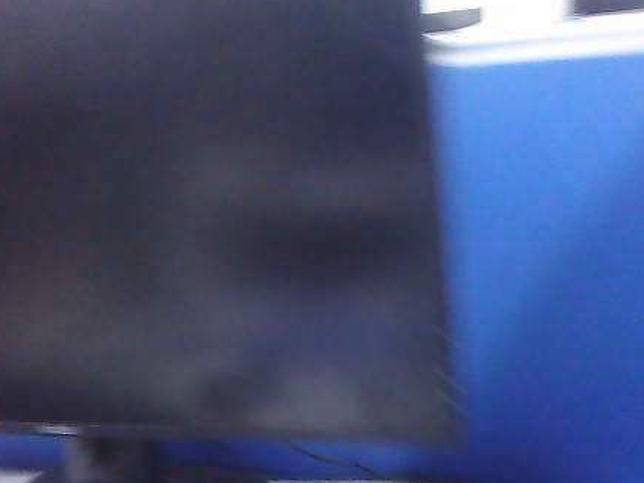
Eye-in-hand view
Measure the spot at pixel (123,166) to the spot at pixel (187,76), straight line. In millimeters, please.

75 mm

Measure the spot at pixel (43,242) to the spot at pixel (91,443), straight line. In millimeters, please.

208 mm

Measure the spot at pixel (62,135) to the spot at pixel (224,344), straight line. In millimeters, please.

172 mm

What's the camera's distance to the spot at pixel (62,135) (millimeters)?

Around 443 mm.

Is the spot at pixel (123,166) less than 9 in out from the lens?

No.

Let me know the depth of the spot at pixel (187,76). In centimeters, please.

The spot at pixel (187,76) sits about 41.1 cm away.

